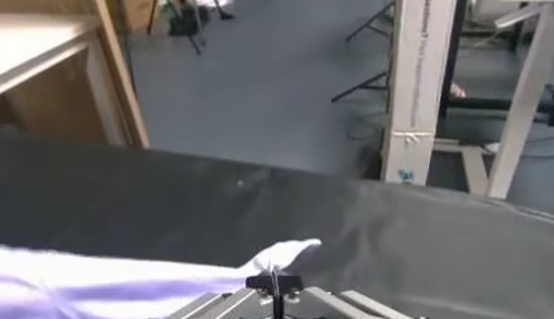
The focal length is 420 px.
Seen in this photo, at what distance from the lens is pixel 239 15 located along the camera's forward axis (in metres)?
3.950

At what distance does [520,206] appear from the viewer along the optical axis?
1.260 feet

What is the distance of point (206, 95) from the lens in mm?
2554

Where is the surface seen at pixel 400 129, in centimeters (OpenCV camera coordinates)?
(32.6, -7.7, 113.4)

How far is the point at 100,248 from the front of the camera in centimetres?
36.8

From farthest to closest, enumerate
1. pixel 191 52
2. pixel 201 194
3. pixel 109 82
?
pixel 191 52 → pixel 109 82 → pixel 201 194

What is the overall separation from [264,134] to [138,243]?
69.31 inches

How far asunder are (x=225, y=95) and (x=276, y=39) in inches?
38.65

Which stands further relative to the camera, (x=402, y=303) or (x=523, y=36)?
(x=523, y=36)

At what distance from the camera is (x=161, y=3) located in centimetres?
398.0

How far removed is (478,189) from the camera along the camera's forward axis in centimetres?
158.5

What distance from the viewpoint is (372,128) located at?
2101 millimetres

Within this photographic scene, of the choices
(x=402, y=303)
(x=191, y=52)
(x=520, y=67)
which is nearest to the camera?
(x=402, y=303)

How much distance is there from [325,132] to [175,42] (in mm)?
1919

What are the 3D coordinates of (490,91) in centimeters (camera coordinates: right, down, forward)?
(116.3, -36.7, 236.2)

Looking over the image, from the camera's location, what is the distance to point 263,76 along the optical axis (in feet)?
8.946

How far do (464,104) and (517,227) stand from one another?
1.838 metres

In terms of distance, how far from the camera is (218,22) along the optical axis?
12.481ft

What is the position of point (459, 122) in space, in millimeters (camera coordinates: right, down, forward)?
(881, -178, 2077)

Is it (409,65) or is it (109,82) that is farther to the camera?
(109,82)

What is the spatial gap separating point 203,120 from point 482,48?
192.8cm

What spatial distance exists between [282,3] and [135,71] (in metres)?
1.839
